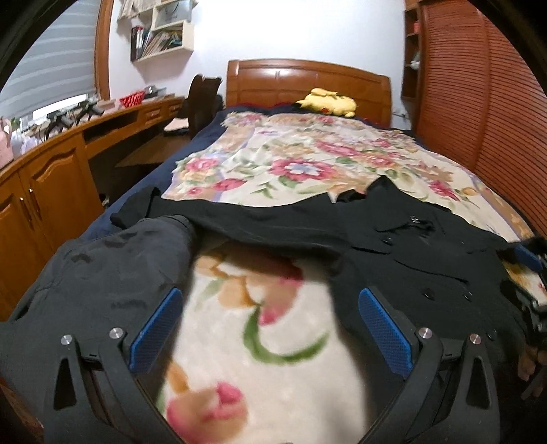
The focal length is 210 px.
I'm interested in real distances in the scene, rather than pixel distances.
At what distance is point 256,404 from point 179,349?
0.344 feet

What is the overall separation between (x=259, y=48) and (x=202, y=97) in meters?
0.912

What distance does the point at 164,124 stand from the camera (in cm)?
139.3

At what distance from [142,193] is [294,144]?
65.7cm

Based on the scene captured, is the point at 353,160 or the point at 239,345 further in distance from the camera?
the point at 353,160

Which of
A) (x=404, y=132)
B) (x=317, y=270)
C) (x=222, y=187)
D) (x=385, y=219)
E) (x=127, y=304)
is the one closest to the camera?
(x=127, y=304)

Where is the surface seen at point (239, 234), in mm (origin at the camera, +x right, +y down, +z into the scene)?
(-45, 11, 295)

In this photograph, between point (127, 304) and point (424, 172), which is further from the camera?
point (424, 172)

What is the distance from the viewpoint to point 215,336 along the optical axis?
21.4 centimetres

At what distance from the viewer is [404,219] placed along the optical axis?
0.379 metres

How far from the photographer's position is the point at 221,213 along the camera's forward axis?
379mm

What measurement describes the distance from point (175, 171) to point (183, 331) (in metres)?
0.521

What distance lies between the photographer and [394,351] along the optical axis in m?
0.066

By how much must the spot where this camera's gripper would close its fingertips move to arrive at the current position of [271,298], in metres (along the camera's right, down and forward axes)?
(0.000, 0.058, 0.132)

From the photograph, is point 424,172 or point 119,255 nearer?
point 119,255

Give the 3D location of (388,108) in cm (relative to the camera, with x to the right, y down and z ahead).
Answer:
(109.4, -110.5, 151.0)

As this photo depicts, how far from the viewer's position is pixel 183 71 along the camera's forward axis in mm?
1427

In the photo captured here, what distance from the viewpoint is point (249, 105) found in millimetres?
1454

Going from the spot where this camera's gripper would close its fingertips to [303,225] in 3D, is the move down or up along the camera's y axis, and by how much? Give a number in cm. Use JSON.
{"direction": "up", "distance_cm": 3.6}

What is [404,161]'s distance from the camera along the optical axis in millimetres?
801

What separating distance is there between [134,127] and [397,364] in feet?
4.857

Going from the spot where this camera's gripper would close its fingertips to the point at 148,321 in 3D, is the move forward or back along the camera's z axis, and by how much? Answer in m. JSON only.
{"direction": "back", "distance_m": 0.057}

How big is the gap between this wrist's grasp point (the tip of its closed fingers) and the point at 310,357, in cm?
13.6

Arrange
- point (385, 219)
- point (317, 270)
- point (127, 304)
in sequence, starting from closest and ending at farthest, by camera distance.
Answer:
point (127, 304) → point (317, 270) → point (385, 219)

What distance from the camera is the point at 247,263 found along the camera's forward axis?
31.1 cm

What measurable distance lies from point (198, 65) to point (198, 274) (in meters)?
1.981

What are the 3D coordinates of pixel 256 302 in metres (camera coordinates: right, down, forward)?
(-0.020, 0.097, 0.258)
